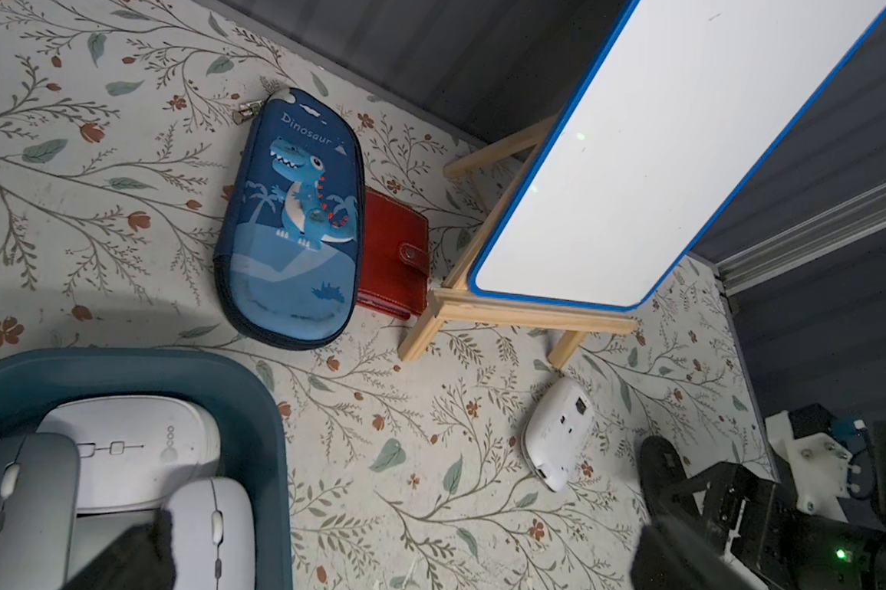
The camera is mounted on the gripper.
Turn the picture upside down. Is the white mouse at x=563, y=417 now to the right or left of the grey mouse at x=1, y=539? Left.
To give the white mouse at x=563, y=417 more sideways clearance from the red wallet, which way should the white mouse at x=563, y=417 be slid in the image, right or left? Right.
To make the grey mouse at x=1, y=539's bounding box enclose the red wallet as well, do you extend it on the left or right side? Right.
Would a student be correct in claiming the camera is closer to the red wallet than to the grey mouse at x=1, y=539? No.
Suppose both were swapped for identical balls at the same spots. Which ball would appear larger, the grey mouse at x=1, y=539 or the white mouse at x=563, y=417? The grey mouse.
